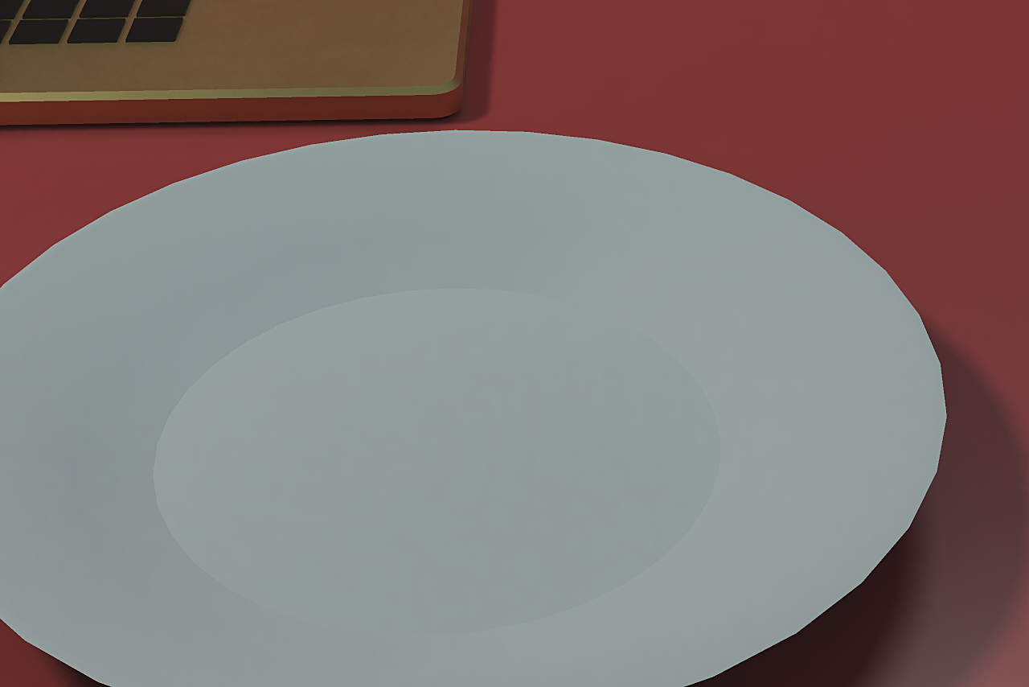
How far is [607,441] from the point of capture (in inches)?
18.28

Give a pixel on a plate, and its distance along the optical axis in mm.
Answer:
(452, 421), 472 mm

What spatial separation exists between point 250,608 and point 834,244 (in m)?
0.177

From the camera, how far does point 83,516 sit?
438mm

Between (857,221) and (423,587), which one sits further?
(857,221)

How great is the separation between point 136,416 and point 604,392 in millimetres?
113

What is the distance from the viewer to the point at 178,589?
0.421 m

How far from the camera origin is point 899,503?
16.16 inches

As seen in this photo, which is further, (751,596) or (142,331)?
(142,331)

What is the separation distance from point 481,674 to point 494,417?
0.096 metres

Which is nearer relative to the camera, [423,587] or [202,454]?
[423,587]

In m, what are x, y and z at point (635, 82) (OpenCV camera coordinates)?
(0.038, -0.083, 0.625)

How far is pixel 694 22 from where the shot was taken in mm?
660

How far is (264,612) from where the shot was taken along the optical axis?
418 mm

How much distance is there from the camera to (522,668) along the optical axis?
1.284ft

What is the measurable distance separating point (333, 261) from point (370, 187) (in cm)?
2.6

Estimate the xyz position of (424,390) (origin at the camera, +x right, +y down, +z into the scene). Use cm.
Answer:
(-2.2, 1.2, 48.3)

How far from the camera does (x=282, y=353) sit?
0.499m
